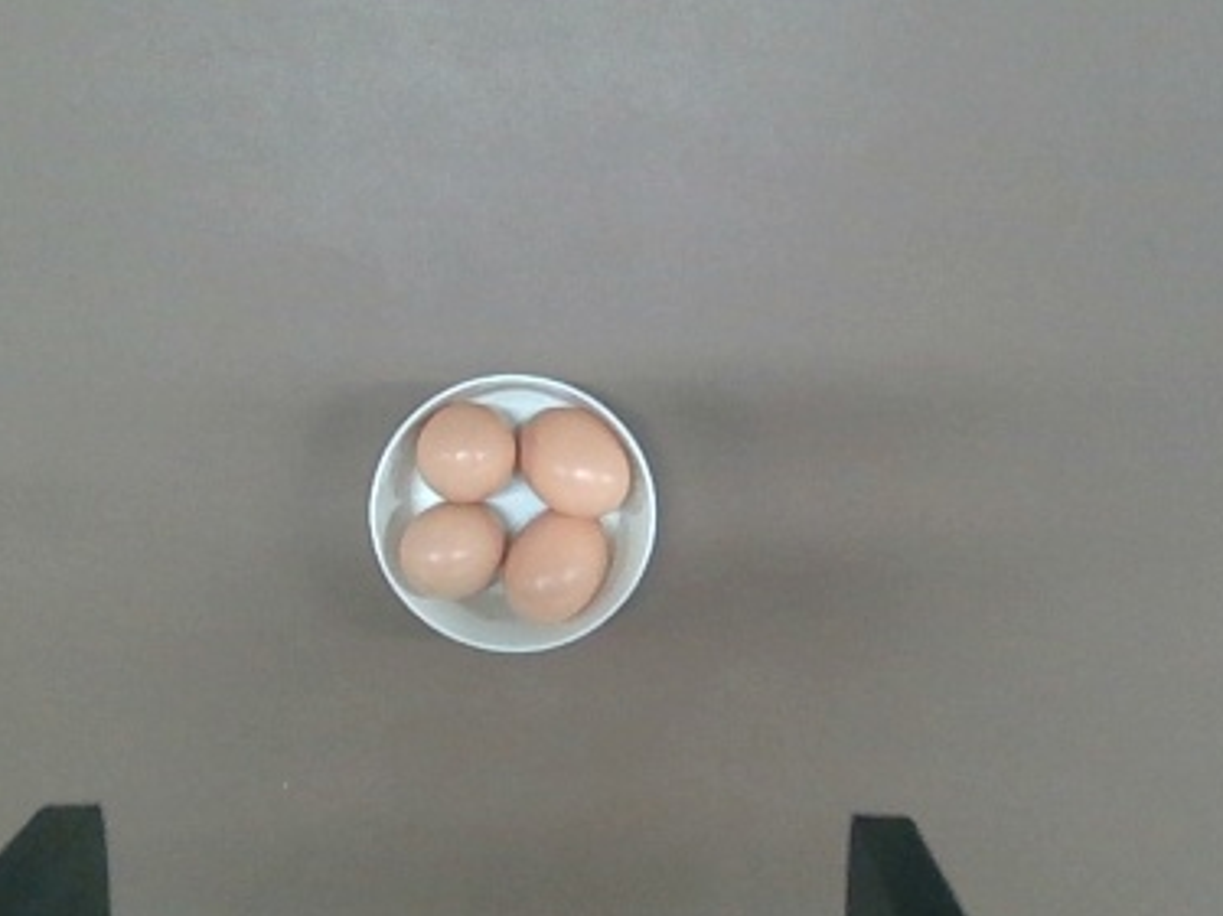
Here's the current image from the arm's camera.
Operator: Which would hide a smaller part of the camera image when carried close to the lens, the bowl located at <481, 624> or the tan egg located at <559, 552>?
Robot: The tan egg
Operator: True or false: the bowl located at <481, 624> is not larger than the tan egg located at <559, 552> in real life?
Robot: False
